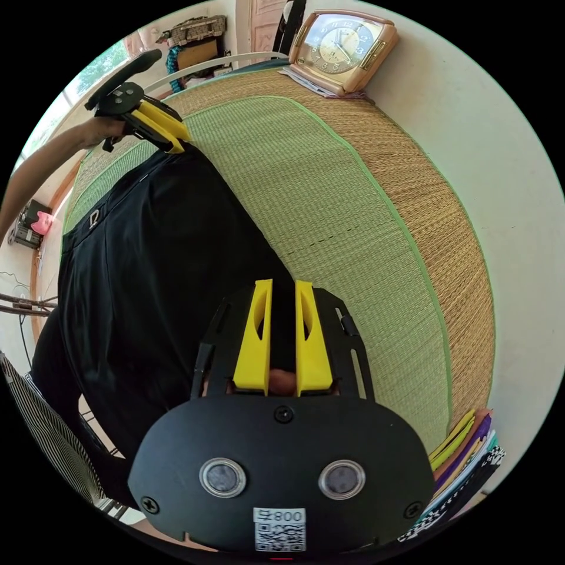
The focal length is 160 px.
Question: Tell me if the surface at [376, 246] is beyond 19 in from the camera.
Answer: No

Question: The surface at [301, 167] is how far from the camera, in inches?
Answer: 8.0 in from the camera.

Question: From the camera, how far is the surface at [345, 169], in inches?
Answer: 8.1 in, roughly.

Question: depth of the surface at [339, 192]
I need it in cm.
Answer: 20.2 cm or so.

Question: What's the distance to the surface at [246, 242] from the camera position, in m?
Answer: 0.186 m from the camera.

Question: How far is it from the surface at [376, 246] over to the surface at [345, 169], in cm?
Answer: Around 13.2 cm, point to point.

